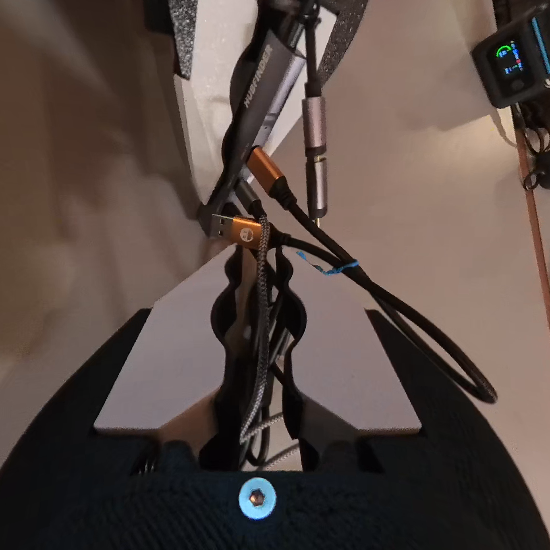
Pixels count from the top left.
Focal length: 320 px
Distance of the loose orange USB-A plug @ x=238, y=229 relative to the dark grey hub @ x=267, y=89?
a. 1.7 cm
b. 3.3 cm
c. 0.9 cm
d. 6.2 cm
d.
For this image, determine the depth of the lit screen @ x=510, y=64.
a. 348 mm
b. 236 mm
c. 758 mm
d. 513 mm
a.
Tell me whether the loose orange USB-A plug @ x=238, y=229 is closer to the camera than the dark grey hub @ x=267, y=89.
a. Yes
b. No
b.
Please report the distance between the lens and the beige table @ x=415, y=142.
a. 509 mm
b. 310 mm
b.
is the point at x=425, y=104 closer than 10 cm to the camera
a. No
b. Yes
a.
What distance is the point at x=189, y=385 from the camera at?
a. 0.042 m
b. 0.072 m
b.
